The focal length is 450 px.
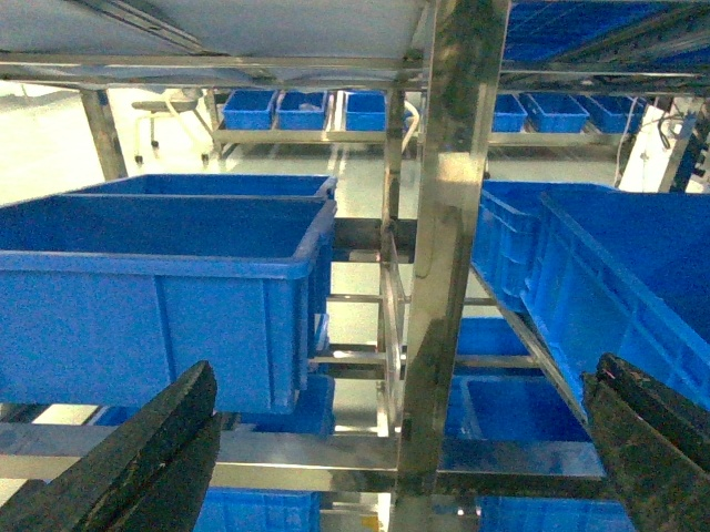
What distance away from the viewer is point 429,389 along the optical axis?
35.2 centimetres

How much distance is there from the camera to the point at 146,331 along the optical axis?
16.86 inches

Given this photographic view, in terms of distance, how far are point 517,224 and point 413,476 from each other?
423 mm

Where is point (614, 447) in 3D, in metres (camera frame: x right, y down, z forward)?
(0.051, 0.035, 0.091)

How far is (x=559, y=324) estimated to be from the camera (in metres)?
0.538

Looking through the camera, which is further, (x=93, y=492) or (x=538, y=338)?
(x=538, y=338)

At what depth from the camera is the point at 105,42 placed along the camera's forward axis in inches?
15.90

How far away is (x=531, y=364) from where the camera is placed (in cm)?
72.4

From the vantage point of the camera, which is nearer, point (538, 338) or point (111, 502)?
point (111, 502)

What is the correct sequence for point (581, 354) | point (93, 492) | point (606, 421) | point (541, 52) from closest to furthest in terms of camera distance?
point (93, 492)
point (606, 421)
point (581, 354)
point (541, 52)

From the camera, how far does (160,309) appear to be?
0.414m

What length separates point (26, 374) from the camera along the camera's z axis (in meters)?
0.457

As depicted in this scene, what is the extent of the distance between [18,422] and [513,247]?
66.4 centimetres

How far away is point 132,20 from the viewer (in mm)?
313

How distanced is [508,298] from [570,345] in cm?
21.8

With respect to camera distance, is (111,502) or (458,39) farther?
(458,39)

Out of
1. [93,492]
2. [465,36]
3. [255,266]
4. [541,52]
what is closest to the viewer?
[93,492]

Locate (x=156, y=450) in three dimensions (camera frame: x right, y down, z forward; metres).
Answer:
(-0.035, 0.030, 0.075)

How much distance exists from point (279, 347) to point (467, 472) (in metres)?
0.211

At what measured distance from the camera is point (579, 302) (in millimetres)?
487

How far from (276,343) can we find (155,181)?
77.8 centimetres

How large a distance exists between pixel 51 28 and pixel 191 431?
1.340 feet

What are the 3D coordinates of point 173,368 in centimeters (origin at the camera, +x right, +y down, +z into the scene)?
(-18.9, 9.2, 44.1)
